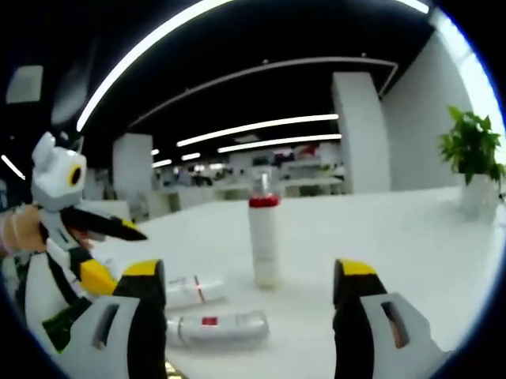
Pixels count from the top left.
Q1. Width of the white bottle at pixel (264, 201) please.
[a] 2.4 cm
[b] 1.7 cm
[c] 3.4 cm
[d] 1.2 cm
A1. [c]

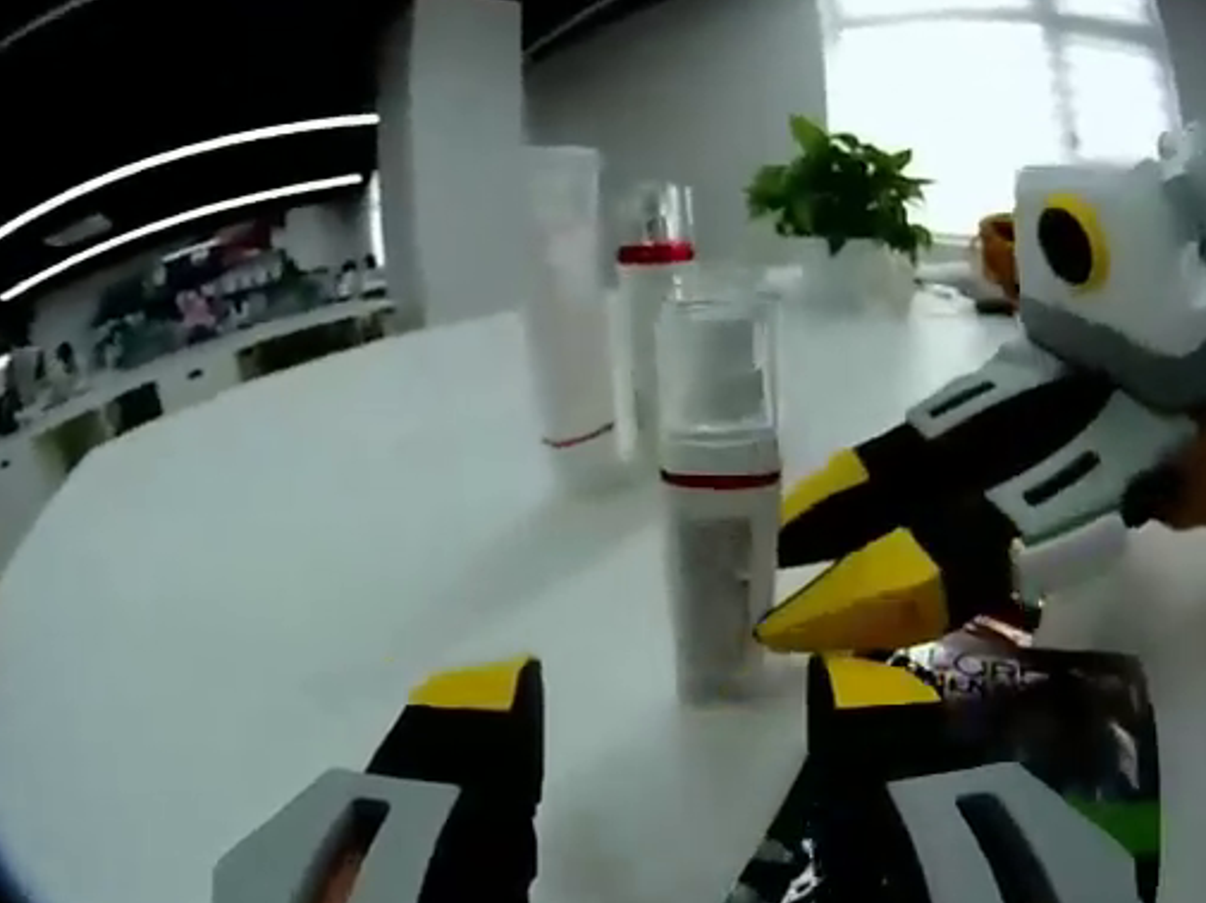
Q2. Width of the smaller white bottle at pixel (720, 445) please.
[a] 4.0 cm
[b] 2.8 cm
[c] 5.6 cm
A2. [b]

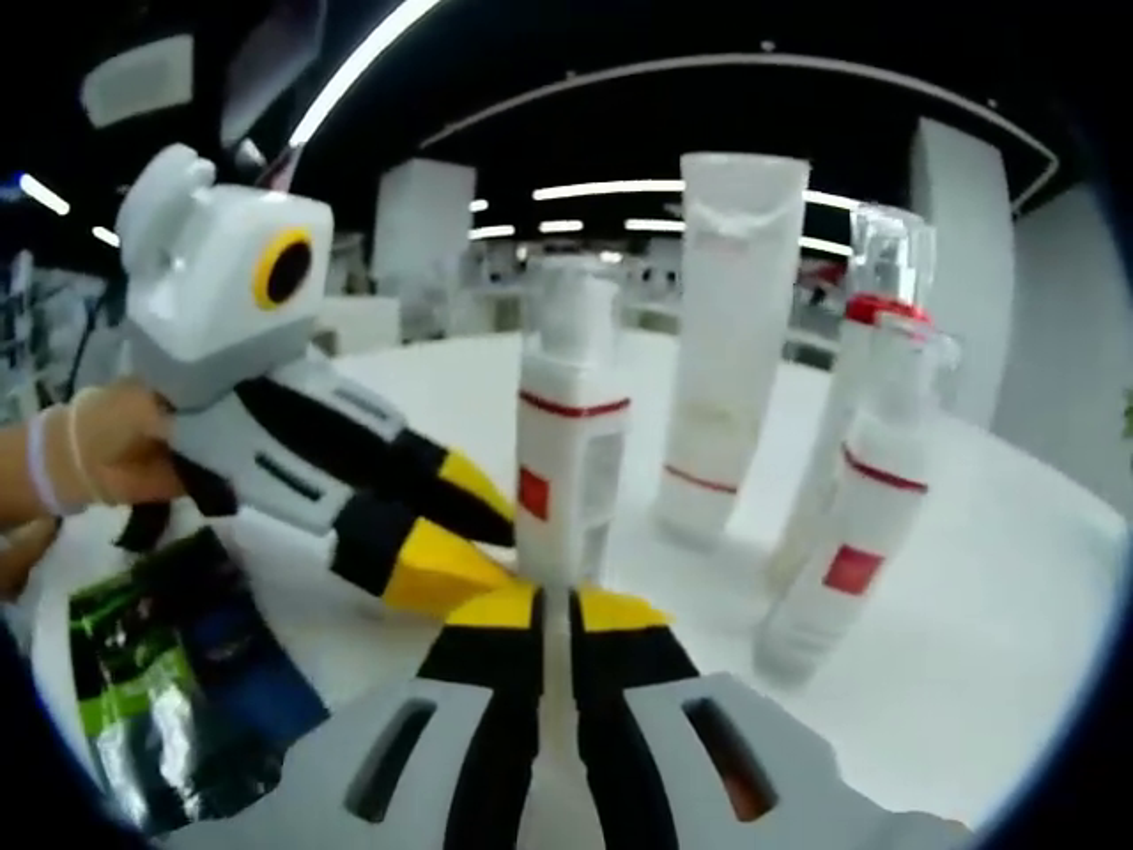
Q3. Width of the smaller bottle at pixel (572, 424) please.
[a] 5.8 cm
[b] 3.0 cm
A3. [b]

